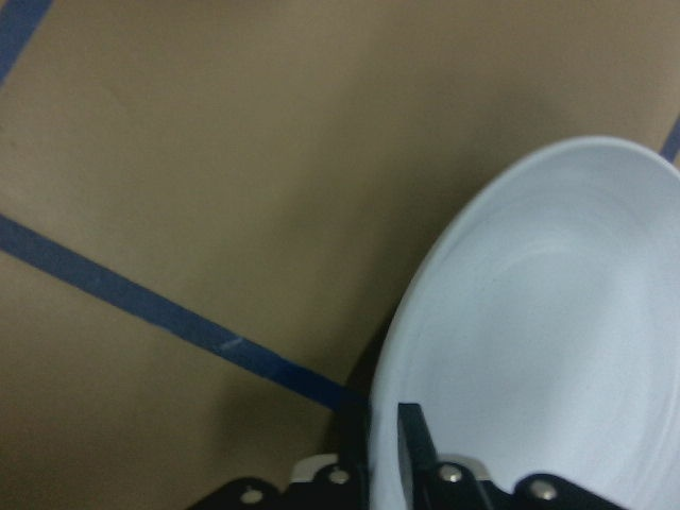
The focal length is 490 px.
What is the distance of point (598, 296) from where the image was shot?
22.4 cm

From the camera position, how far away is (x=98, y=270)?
0.166 metres

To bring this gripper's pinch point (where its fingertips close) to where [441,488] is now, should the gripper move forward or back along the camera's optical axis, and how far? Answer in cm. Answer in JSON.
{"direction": "back", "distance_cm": 5.2}

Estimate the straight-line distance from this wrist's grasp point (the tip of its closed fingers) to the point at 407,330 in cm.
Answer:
3.9

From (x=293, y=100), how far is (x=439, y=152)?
0.204 feet

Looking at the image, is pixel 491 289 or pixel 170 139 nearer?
pixel 170 139

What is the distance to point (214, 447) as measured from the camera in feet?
0.597

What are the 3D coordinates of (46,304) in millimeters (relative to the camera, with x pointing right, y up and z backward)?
(-99, -17, -162)

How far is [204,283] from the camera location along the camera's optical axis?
0.177 m

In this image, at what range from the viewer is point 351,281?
19.3 cm

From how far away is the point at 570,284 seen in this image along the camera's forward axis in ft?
0.715

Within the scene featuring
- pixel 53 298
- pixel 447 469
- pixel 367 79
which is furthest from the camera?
pixel 367 79

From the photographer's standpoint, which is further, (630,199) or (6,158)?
(630,199)

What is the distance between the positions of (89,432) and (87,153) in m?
0.095

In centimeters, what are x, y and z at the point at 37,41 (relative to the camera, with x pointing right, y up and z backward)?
(-9.8, 6.8, -15.6)

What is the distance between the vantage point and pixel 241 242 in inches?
7.07

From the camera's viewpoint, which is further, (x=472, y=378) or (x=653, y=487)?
(x=653, y=487)

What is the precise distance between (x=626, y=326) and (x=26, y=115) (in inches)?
10.19

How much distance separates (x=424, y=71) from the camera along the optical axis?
195mm

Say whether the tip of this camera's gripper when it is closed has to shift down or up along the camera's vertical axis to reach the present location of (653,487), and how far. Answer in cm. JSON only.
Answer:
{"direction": "down", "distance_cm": 5.3}

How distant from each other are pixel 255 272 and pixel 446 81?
10.8 cm

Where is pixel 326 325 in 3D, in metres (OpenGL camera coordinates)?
(-0.007, -0.028, -0.191)

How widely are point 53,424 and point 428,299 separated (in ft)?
0.454

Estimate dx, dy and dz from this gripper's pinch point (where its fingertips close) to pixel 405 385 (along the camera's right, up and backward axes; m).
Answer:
(0.011, 0.009, -0.024)

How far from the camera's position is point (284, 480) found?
0.190 metres

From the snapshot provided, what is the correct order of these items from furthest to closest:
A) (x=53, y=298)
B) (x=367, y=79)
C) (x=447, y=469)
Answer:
1. (x=367, y=79)
2. (x=53, y=298)
3. (x=447, y=469)

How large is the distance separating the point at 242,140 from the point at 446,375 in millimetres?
120
